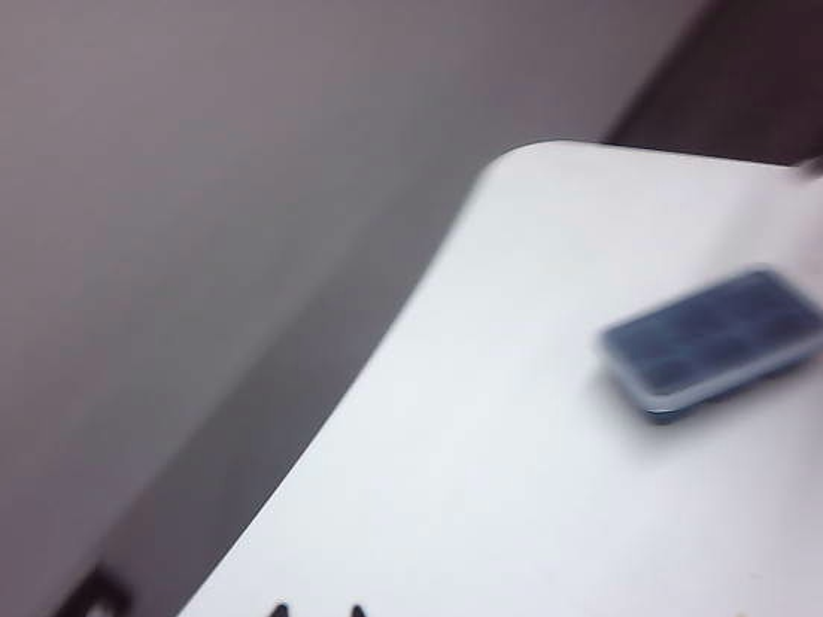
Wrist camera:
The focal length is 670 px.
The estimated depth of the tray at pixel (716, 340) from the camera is 38 centimeters.
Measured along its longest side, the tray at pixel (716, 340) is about 12 centimeters.
